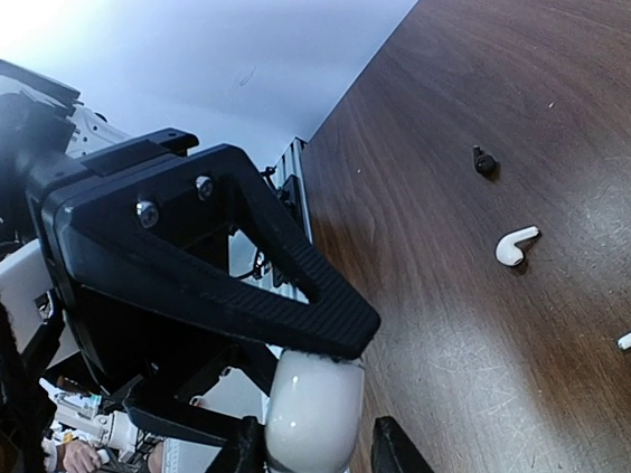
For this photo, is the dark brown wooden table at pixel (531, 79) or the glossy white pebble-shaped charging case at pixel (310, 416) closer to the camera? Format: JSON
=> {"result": "glossy white pebble-shaped charging case"}
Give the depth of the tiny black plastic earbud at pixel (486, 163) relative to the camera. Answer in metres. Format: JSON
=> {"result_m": 0.263}
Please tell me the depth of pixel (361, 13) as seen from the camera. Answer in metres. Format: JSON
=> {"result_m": 0.531}
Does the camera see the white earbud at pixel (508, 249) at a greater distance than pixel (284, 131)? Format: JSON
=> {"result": false}
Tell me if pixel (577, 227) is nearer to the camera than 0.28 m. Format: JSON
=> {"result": true}
